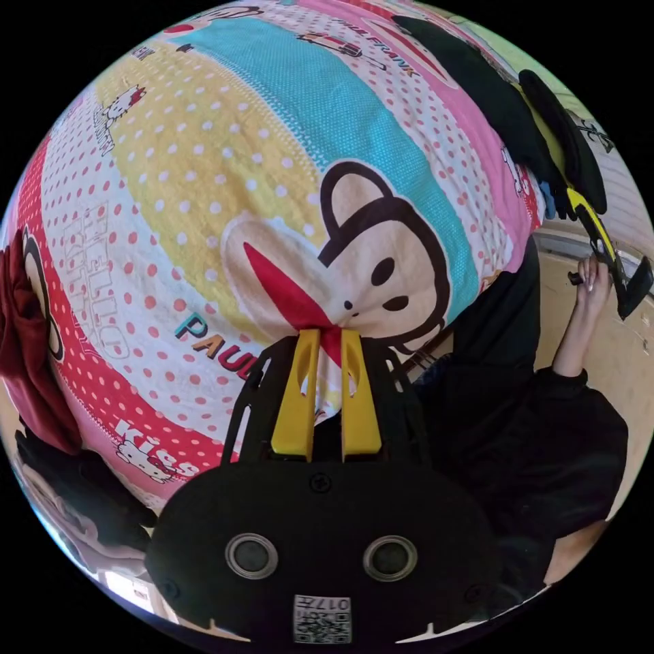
Can you tell if point column 448, row 179 is more than 80 millimetres away from the camera? Reply YES or NO.
YES
Can you tell if point column 307, row 319 is more than 300 millimetres away from the camera? Reply YES or NO.
NO
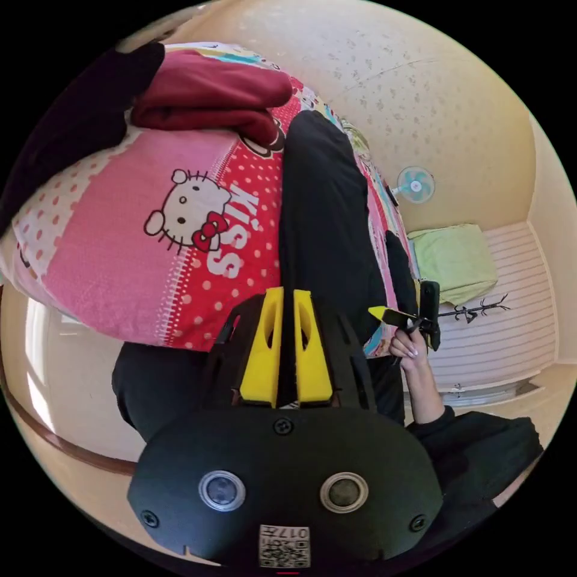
Can you tell if point column 280, row 418 is more than 29 millimetres away from the camera? Reply YES or NO.
YES
Can you tell if point column 262, row 374 is more than 100 millimetres away from the camera? Reply YES or NO.
NO
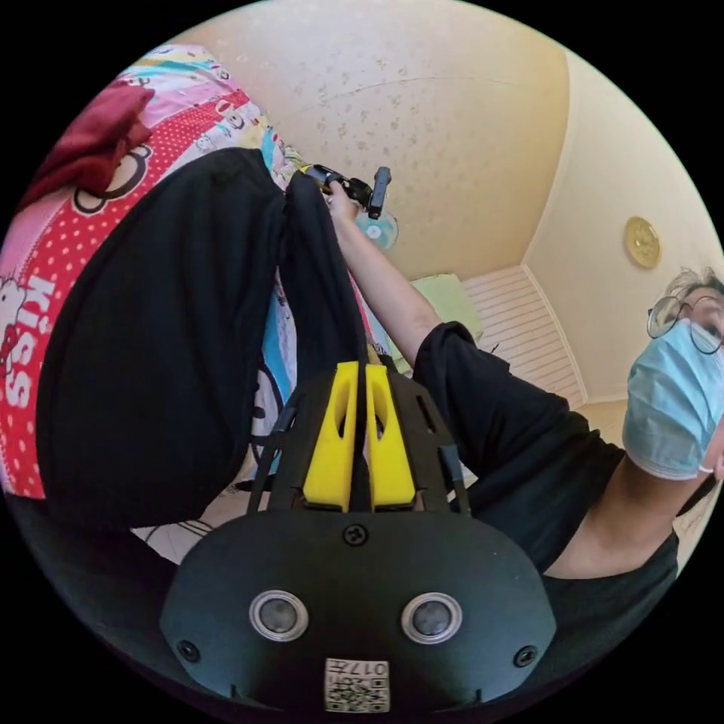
Can you tell if point column 320, row 520 is more than 100 millimetres away from the camera? Reply YES or NO.
NO
Can you tell if point column 313, row 533 is more than 70 millimetres away from the camera? Reply YES or NO.
NO
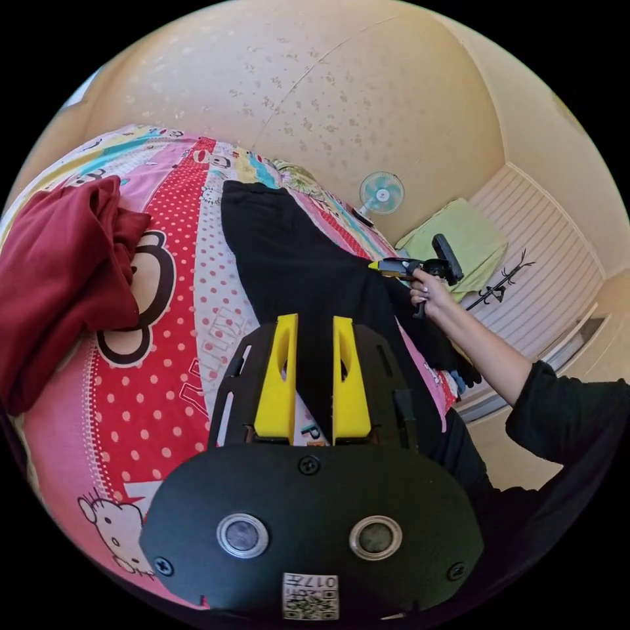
Can you tell if point column 417, row 234 is more than 4600 millimetres away from the camera? Reply YES or NO.
NO
Can you tell if point column 283, row 272 is more than 100 millimetres away from the camera? Reply YES or NO.
YES
